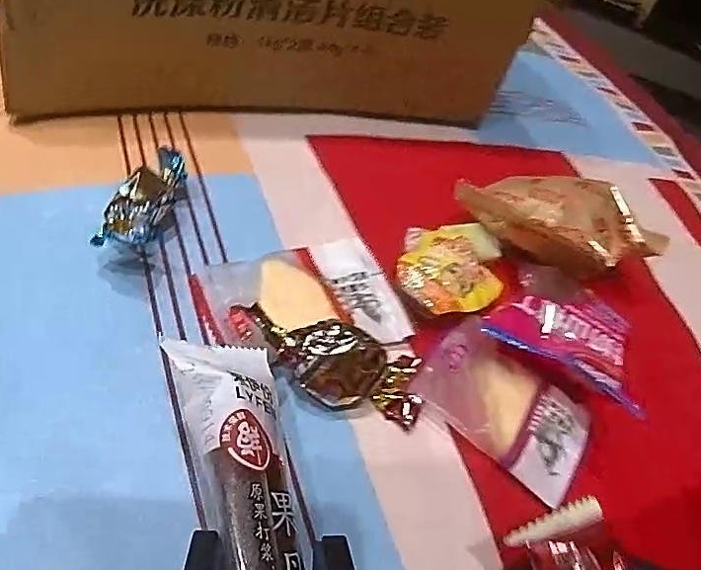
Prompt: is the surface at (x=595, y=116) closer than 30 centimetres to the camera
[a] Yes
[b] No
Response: [b]

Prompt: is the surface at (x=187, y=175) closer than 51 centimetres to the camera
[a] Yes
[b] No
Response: [a]

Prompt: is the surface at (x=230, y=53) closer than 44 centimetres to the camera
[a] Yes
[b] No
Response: [a]

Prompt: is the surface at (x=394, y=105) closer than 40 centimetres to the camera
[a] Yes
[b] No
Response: [a]

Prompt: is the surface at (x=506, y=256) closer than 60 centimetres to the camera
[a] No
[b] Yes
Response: [b]

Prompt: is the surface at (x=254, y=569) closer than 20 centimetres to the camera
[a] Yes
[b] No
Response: [a]

